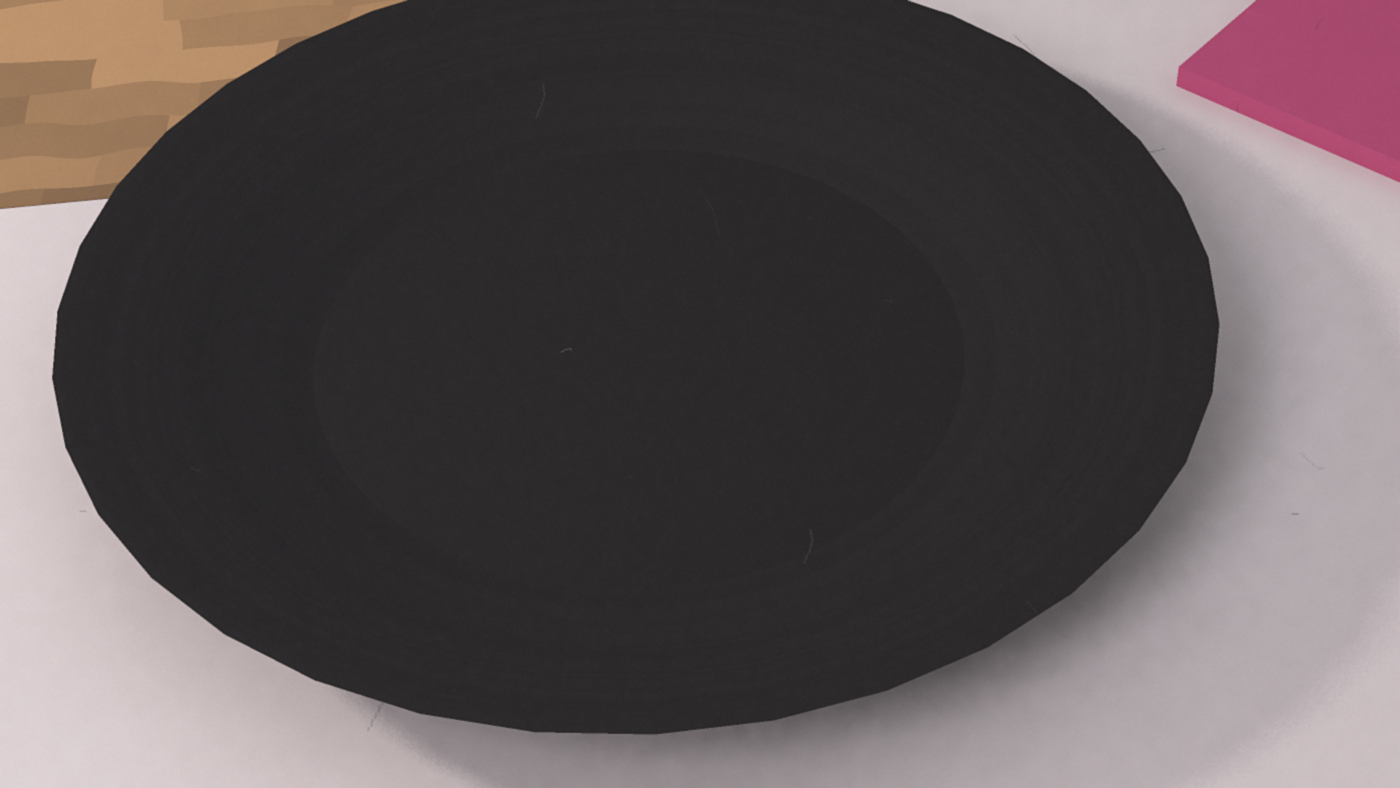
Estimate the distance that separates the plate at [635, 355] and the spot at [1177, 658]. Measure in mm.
150 mm

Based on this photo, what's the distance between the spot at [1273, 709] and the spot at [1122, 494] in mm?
55 mm

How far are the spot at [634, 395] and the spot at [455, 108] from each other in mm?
115 mm

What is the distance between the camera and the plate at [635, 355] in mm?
602 mm

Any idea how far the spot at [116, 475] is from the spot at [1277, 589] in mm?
255 mm

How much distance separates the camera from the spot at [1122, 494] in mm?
539 mm

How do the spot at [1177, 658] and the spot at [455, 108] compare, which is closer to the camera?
the spot at [1177, 658]

